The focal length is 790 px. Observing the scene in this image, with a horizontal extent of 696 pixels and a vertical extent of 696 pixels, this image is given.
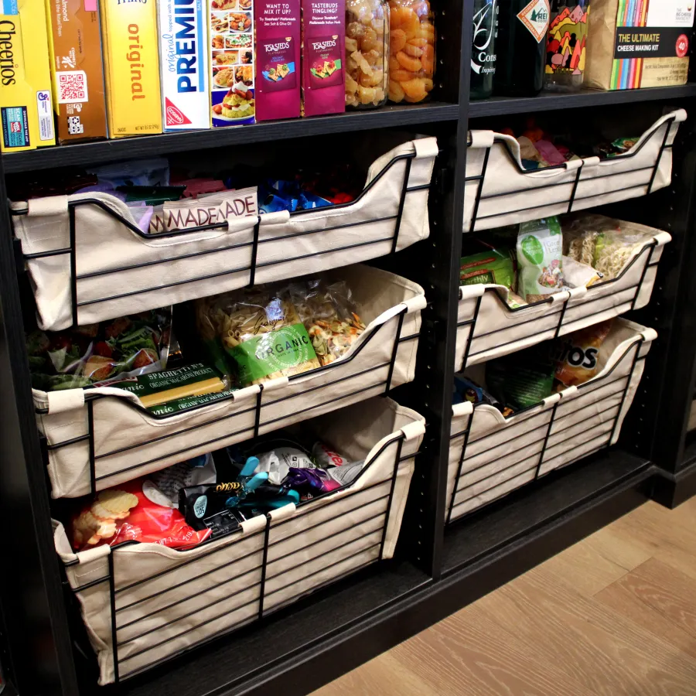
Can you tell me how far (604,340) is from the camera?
195 cm

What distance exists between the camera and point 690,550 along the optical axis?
1912 millimetres

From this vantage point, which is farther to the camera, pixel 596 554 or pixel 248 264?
pixel 596 554

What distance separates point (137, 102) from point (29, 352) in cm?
39

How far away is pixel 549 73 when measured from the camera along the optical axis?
1.54 metres

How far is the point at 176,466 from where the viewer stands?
1.37m

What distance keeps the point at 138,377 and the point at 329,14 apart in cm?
61

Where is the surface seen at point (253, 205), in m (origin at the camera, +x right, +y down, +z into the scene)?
(-0.15, -0.22, 1.25)

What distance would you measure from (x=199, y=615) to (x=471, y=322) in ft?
2.32

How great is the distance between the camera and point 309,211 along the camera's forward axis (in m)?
1.19

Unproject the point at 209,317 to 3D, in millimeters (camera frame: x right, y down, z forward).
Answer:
(-233, -52, 1338)

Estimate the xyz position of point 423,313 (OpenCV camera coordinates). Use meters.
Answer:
(0.14, -0.06, 1.48)

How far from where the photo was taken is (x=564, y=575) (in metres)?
1.81

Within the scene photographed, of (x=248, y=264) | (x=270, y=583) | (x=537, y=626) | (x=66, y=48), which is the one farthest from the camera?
(x=537, y=626)

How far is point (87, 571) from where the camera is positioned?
3.77 ft

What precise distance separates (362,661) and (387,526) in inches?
10.8

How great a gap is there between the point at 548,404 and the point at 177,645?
0.91 meters

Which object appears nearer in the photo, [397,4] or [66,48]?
[66,48]

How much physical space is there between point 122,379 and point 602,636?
112 cm

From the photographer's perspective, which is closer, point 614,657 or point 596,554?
point 614,657

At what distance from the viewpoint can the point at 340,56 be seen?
117 cm

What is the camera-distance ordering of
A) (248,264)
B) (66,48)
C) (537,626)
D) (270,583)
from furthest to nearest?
(537,626) → (270,583) → (248,264) → (66,48)

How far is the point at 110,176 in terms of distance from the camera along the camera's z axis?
1.22 m
